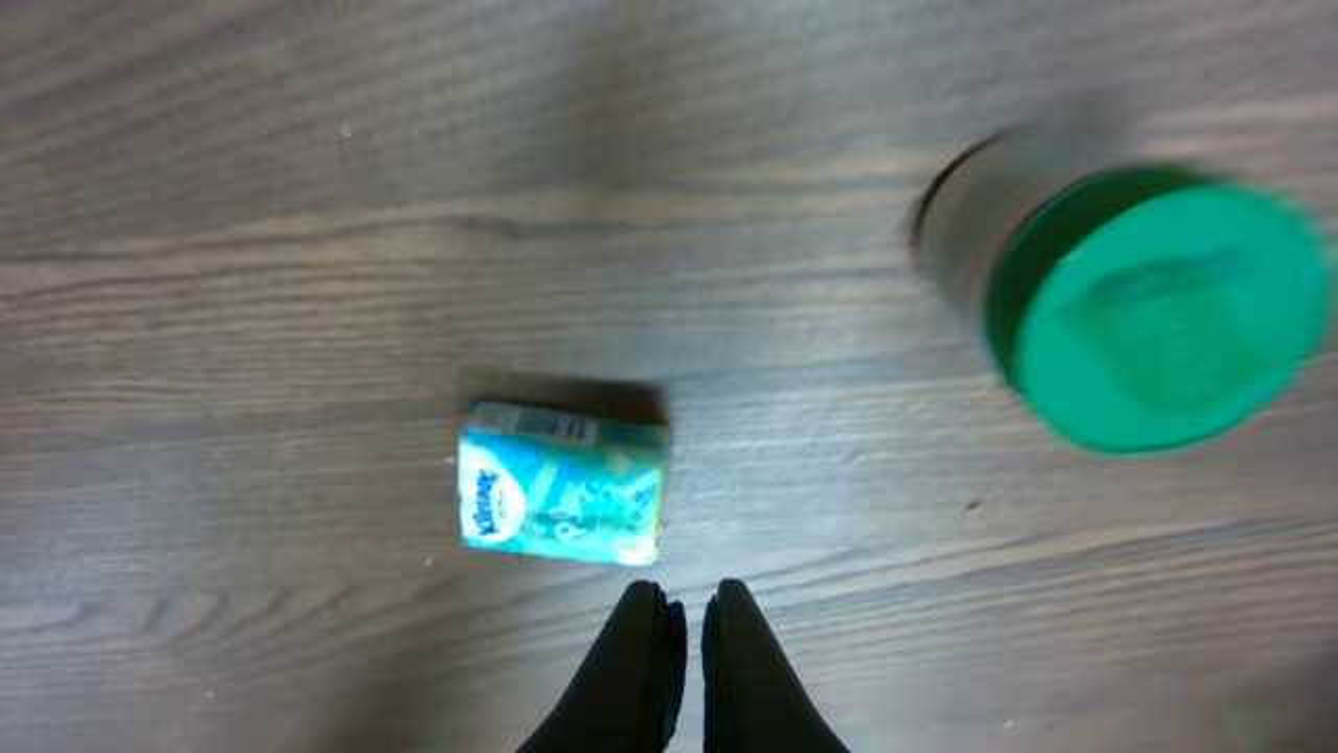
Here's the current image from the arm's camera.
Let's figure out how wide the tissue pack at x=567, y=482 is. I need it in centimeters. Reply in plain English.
The estimated width of the tissue pack at x=567, y=482 is 7.5 cm.

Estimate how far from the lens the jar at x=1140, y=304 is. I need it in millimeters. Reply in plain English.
Along the camera's viewing axis, the jar at x=1140, y=304 is 149 mm out.

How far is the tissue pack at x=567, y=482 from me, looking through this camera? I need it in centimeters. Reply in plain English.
The tissue pack at x=567, y=482 lies at roughly 24.4 cm from the camera.

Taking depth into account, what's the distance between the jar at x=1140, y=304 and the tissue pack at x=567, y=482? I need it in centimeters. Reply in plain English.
A string stretched from the jar at x=1140, y=304 to the tissue pack at x=567, y=482 would measure 17.8 cm.

